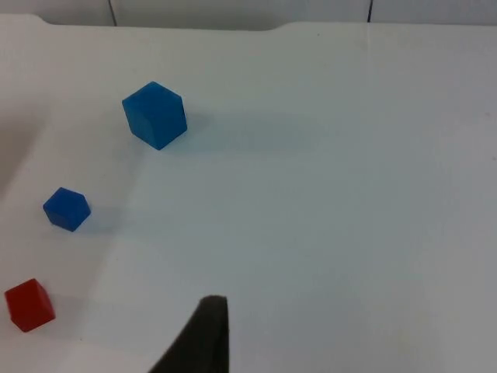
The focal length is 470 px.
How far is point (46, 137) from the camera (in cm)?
57.9
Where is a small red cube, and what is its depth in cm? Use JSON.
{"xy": [30, 305], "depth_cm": 40.4}
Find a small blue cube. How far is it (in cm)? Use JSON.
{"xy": [67, 208], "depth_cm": 47.4}
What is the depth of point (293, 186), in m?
0.514
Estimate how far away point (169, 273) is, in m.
0.450
